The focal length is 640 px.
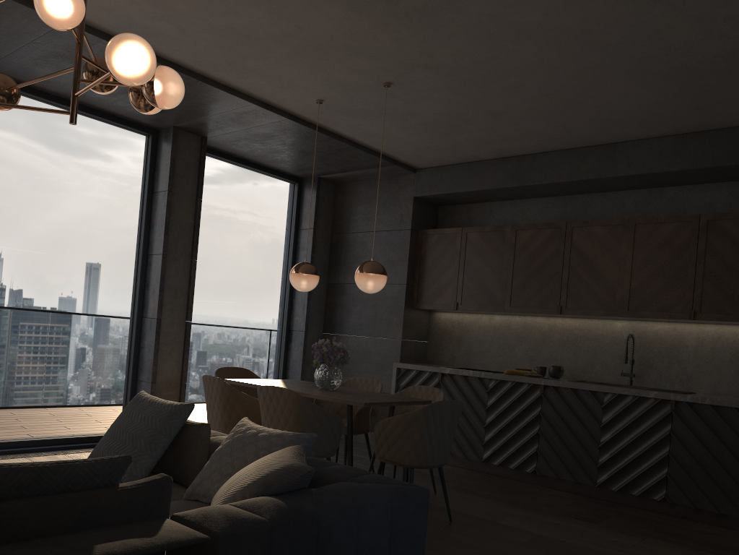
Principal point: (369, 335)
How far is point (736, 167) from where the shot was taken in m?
4.98

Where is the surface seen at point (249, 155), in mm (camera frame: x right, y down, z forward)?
(-1268, -1908, 6726)

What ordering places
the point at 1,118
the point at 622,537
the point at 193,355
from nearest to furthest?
the point at 622,537 < the point at 1,118 < the point at 193,355

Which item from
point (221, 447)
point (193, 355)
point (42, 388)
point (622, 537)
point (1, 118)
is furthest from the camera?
point (193, 355)

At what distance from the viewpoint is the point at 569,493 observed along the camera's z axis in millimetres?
5507

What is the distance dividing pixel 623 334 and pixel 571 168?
62.5 inches

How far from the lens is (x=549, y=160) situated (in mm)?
5911

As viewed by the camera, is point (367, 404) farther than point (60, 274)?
No

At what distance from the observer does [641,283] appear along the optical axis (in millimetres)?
5451

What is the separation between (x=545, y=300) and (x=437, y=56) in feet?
8.73

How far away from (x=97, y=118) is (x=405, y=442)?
4080 mm

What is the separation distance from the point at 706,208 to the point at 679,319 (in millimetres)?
1040

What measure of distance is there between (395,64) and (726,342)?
3528 millimetres

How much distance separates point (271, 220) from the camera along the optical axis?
730 centimetres

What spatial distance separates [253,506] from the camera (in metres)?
2.13

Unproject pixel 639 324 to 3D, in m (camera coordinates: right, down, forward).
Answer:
(2.45, -0.11, 5.78)

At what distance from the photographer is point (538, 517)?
4.60 m

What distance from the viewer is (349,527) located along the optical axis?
2.30m

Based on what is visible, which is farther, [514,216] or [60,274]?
[514,216]

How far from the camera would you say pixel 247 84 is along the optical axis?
492 cm

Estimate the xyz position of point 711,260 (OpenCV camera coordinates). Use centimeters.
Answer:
(274, -61, 512)

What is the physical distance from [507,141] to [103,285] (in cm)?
390

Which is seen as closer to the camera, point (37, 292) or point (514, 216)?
point (37, 292)
